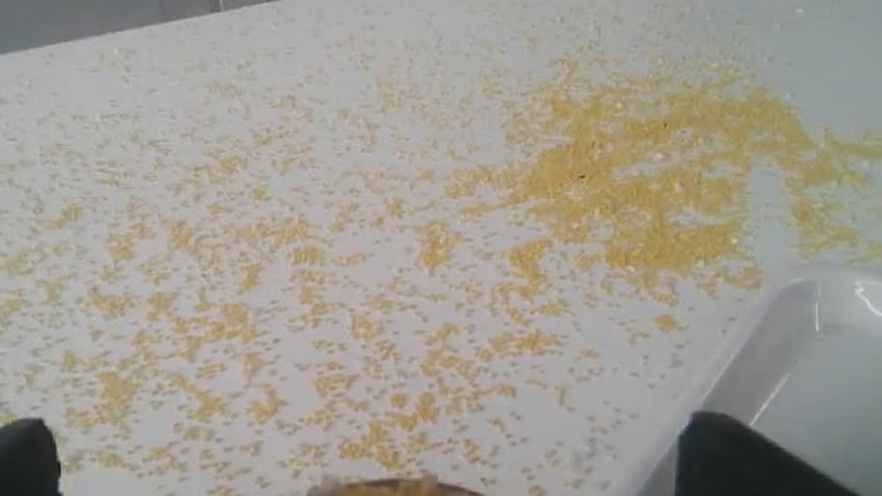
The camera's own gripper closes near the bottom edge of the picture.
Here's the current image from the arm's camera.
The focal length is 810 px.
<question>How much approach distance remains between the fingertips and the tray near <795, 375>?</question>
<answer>about 11.6 cm</answer>
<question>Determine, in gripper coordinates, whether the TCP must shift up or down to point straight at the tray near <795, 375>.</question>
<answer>down</answer>
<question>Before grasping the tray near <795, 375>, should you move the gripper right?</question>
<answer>yes</answer>
